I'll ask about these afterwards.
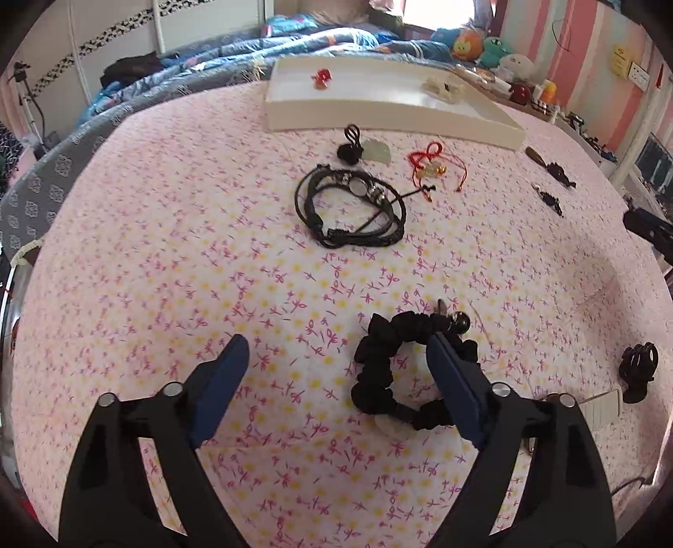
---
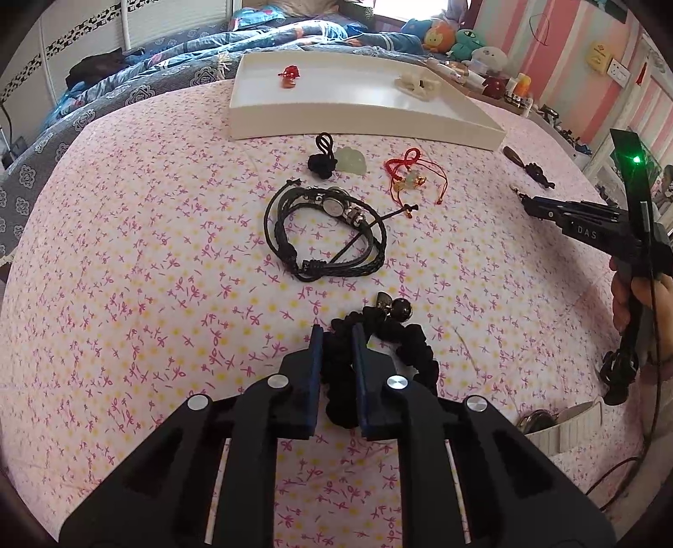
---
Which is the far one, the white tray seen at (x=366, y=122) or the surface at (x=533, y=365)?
white tray seen at (x=366, y=122)

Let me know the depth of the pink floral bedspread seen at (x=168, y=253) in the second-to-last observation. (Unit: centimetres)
15.0

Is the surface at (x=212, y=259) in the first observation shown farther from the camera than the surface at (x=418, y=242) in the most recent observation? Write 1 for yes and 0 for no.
0

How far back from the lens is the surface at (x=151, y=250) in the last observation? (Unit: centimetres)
14.0

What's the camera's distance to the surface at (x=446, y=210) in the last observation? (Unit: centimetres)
19.5

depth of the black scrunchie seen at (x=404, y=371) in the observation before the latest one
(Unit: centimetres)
12.2

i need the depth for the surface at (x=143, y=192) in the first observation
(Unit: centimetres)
18.2

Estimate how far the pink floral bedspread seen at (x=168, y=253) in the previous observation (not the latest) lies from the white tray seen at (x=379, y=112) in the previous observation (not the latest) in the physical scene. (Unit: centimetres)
22.7

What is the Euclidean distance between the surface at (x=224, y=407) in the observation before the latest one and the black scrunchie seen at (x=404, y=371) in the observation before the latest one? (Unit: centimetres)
8.7

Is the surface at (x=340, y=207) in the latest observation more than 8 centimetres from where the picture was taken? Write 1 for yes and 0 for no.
1

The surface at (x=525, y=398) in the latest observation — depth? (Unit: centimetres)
12.3

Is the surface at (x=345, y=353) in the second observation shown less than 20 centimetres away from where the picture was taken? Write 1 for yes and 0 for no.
1

